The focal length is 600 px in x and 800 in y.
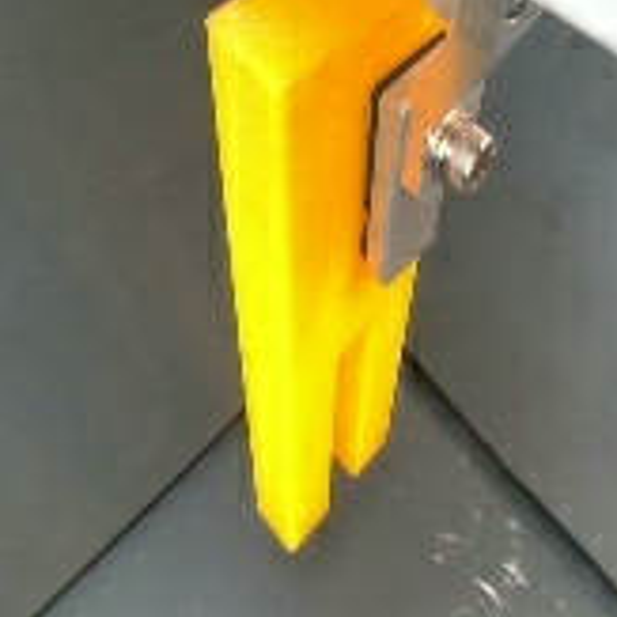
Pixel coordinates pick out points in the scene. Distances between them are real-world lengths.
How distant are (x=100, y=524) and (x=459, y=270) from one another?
0.20 metres

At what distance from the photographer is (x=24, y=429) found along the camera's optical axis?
251 mm

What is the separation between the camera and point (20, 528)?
253 millimetres

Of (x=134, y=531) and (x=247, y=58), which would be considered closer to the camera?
(x=247, y=58)

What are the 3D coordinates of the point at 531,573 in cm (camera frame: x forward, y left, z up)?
(28.0, -10.7, -9.6)

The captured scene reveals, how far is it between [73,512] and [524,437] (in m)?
0.21

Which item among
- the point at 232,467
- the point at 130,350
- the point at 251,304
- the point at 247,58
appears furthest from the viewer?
the point at 232,467

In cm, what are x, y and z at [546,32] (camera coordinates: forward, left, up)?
(29.1, -11.8, 10.2)

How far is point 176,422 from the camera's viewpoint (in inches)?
11.29

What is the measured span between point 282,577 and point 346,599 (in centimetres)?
3.1

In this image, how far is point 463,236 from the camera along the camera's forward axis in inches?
12.09

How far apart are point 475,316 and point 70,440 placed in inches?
7.83

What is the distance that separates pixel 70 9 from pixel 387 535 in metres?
0.23

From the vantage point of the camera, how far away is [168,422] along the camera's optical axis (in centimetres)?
28.5

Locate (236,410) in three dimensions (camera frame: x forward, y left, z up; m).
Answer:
(0.304, 0.037, -0.039)

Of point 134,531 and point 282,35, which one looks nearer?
point 282,35

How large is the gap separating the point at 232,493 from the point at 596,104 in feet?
0.74

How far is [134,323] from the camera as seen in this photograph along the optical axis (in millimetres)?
273

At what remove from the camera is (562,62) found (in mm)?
287

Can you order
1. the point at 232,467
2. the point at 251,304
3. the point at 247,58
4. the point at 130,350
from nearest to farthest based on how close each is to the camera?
the point at 247,58 → the point at 251,304 → the point at 130,350 → the point at 232,467

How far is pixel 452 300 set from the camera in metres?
0.31

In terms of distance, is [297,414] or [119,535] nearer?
[297,414]

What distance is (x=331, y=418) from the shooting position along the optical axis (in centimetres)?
19.1
